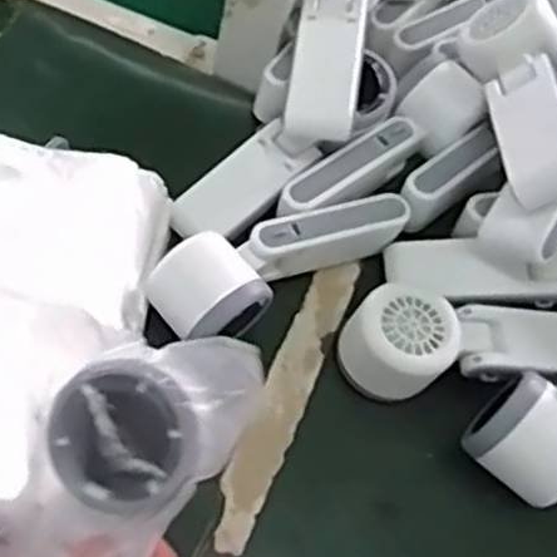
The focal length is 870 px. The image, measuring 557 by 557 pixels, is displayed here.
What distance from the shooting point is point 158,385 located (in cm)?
31.7

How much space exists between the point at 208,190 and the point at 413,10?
213 millimetres

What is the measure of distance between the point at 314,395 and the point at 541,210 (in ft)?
0.544

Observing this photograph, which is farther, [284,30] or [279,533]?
[284,30]

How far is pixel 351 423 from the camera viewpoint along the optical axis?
1.732 ft

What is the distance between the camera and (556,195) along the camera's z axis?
1.710 feet

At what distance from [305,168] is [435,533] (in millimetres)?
229

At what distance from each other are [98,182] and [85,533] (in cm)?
25.0

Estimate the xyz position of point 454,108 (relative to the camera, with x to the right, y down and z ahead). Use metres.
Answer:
(0.108, -0.108, 0.584)

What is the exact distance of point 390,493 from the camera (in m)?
0.513

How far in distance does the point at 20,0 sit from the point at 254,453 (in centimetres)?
36.6

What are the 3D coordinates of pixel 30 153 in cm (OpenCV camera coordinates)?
(-14.9, -7.5, 50.5)

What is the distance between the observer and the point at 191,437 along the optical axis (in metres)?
0.320

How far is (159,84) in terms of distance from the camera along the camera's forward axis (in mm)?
584

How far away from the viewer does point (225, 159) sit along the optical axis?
1.837 feet

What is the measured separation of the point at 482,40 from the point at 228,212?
195 mm

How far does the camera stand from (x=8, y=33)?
0.593 metres

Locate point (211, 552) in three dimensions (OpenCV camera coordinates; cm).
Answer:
(-3.8, 15.1, 47.7)

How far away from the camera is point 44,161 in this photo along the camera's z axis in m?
0.506
